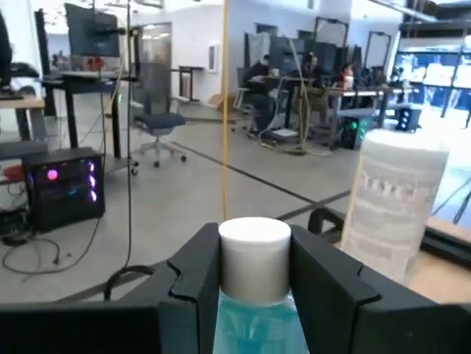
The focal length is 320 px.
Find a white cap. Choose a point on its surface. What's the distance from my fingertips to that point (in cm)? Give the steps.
Where the fingertips would meet: at (253, 235), depth ≈ 11.0 cm
White cap: at (255, 237), depth ≈ 9.1 cm
Forward = object depth − fingertip depth = 9.1 − 11.0 = -1.9 cm
Right of the fingertips ≈ -0.1 cm
Down from the fingertips ≈ -0.3 cm
Straight-line distance = √(forward² + right² + down²) = √((-1.9)² + (-0.1)² + (-0.3)²) = 1.9 cm
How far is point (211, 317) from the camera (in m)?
0.075
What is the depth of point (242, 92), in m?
4.686
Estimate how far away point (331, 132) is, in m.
4.384
